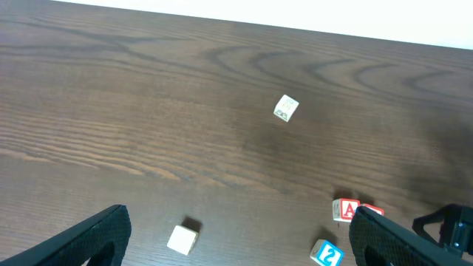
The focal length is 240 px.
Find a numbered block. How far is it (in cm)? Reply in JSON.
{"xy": [326, 253], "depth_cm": 32.8}
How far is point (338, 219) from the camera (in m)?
0.355
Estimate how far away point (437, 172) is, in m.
0.405
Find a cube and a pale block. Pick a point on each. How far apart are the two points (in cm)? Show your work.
Cube: at (344, 206), depth ≈ 35.0 cm
Pale block: at (286, 106), depth ≈ 41.0 cm
Gap in the image plane ≈ 16.9 cm
Depth gap = 41.0 - 35.0 = 6.0 cm
Distance = √(gap in the image plane² + depth gap²) = √(16.9² + 6.0²) = 17.9 cm
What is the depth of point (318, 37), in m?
0.506
